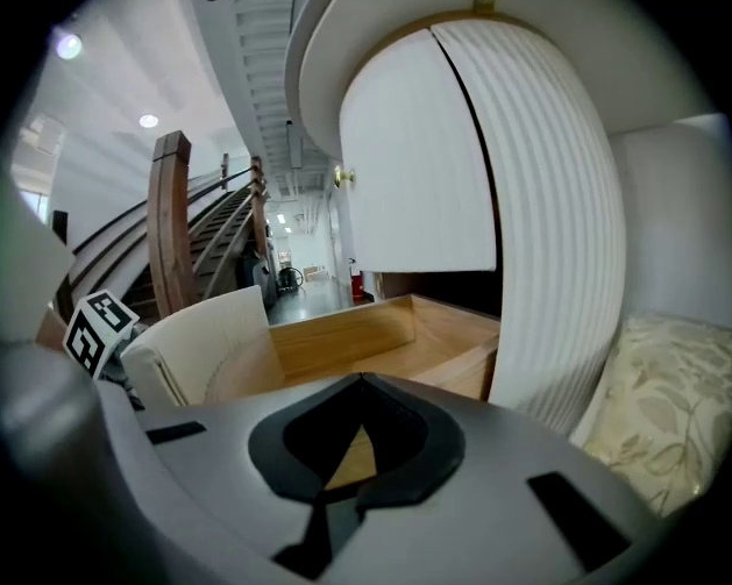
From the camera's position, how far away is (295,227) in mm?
3756

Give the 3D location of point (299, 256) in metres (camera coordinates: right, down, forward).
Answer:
(-1.519, -0.825, 3.855)

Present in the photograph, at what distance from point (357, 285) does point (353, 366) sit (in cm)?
167.4

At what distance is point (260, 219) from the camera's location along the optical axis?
2.352 m

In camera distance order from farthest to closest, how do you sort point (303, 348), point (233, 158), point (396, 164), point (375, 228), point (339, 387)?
1. point (233, 158)
2. point (303, 348)
3. point (375, 228)
4. point (396, 164)
5. point (339, 387)

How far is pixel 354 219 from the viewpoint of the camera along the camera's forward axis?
186 mm

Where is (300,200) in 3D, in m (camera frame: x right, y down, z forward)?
(-1.509, -2.124, 3.671)

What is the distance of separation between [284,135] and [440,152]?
3.331 meters

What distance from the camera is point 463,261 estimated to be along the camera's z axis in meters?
0.104

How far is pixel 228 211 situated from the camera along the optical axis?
4.755 feet

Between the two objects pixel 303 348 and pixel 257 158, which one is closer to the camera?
pixel 303 348

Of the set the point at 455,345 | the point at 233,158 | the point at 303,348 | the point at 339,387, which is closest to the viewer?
the point at 339,387

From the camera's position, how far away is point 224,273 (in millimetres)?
1292

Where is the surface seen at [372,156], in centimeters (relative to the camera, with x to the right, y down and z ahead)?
(0.6, -12.1, 13.4)

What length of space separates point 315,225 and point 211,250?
3.043 m

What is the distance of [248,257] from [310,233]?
2.276 metres

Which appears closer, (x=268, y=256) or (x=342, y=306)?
(x=342, y=306)

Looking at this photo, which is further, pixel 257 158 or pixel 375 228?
pixel 257 158

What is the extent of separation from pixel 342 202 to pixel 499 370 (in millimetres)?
2657

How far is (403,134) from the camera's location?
105mm

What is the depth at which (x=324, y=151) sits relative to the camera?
0.988 feet

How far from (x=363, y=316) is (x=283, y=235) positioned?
13.629ft

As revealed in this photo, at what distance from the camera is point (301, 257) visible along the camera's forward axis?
386.8 centimetres
